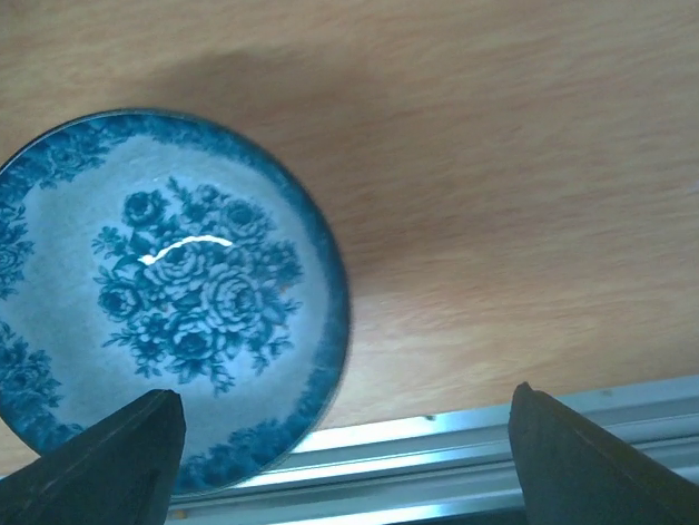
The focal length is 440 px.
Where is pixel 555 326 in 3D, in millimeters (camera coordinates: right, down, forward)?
(85, 26, 180)

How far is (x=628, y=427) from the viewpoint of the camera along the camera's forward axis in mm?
186

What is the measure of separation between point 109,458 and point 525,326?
6.22 inches

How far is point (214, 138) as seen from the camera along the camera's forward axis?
0.402 feet

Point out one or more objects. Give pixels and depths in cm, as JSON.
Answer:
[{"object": "blue floral bowl", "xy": [160, 298], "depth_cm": 17.2}]

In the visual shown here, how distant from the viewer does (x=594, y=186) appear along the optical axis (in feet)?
0.561

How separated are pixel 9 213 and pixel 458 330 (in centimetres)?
16.2

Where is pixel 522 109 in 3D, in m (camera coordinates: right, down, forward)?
(0.067, -0.059, 0.167)

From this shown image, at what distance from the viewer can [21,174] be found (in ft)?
0.409

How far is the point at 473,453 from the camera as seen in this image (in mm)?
190

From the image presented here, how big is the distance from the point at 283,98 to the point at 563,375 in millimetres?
161

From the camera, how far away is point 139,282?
6.65 inches

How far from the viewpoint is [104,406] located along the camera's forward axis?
15.5cm

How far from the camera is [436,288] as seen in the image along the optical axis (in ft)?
0.588

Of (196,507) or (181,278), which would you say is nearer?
(181,278)

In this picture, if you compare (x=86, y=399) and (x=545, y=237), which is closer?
(x=86, y=399)

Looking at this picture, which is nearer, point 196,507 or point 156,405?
point 156,405

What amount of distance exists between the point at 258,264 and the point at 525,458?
0.113 metres
